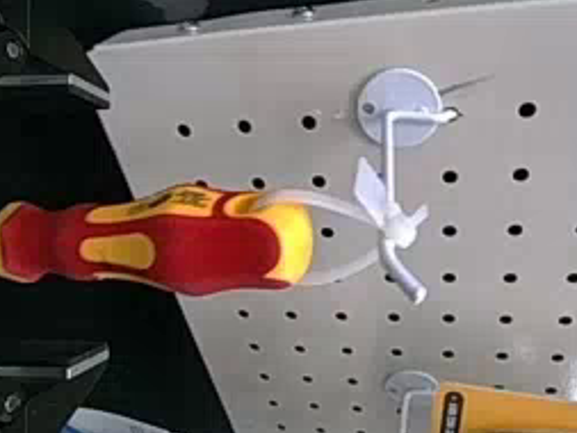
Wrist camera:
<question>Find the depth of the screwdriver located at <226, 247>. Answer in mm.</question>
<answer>134 millimetres</answer>
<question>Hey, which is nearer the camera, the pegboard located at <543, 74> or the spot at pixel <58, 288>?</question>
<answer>the pegboard located at <543, 74></answer>
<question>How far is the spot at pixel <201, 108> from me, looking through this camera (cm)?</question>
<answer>22.0 centimetres</answer>
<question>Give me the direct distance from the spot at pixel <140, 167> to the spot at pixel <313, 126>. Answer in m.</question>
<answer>0.090 metres</answer>
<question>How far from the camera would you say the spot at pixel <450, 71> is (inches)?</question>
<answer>7.3 inches</answer>
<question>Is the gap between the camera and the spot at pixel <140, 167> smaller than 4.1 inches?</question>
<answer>nope</answer>
